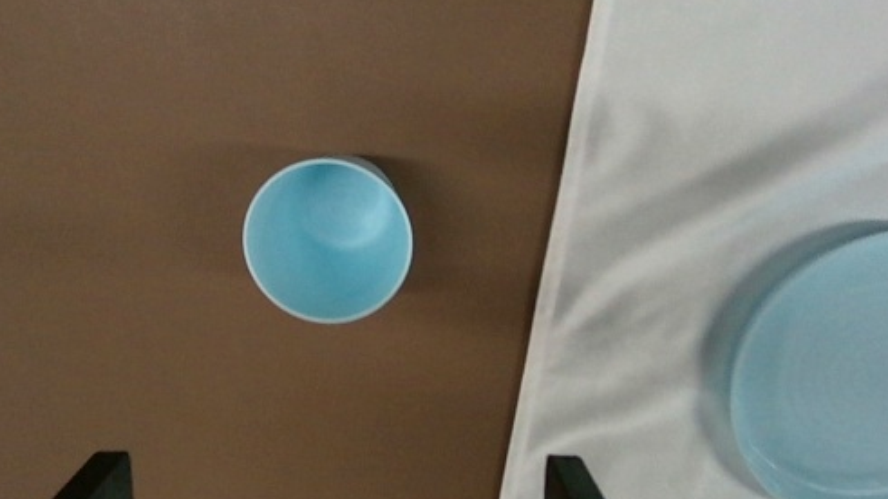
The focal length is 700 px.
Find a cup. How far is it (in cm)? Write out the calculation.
Pixel: (326, 223)
Endpoints: (243, 240), (411, 240)
Size in the image = 411 - 243 = 168 px
Actual size: about 8.7 cm
Depth = focal length * actual size / size in the image = 700 * 8.7 / 168 = 36.2 cm
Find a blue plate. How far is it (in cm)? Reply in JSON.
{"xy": [843, 358], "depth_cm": 40.1}
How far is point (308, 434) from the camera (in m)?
0.432
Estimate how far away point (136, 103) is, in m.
0.386
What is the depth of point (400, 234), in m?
0.378
